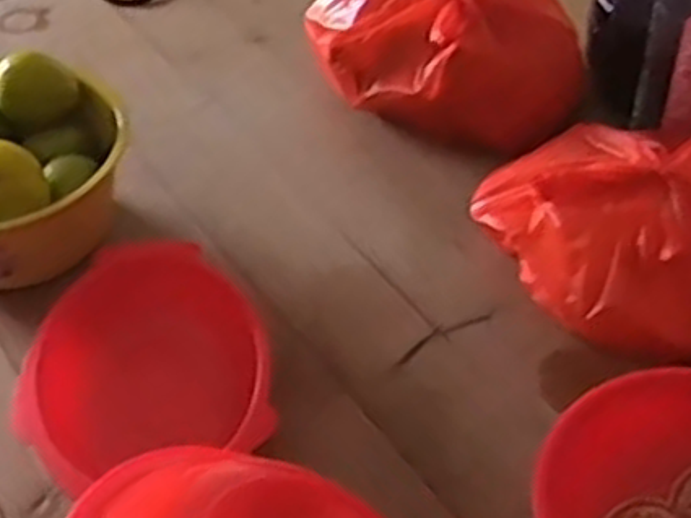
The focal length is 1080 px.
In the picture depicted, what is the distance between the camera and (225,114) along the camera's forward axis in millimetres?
890

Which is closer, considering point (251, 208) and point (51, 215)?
point (51, 215)

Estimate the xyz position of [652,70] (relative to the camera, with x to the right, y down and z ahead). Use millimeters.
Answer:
(235, -144, 829)

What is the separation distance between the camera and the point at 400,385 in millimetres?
695

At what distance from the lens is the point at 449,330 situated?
729 millimetres

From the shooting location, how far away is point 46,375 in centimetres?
64.7

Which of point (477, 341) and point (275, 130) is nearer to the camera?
point (477, 341)

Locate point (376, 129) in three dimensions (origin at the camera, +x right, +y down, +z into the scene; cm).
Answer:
(2.5, -10.4, 87.8)

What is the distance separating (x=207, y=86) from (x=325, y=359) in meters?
0.31

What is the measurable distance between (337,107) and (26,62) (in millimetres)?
244

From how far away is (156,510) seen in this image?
0.40 meters

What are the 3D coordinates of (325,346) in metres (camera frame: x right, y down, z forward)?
(-0.013, 0.058, 0.715)

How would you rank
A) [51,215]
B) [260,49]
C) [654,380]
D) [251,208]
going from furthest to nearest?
[260,49] > [251,208] > [51,215] > [654,380]

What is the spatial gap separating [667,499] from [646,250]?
0.505 feet

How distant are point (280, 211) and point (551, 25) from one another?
255mm

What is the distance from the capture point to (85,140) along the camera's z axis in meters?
0.80

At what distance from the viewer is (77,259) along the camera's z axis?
0.75 meters

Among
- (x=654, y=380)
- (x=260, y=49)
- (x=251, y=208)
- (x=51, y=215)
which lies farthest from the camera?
(x=260, y=49)

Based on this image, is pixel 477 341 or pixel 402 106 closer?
pixel 477 341

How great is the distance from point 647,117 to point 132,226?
16.02 inches

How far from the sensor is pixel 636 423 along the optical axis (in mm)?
634

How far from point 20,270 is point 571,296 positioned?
0.37m

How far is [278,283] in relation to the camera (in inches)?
30.50
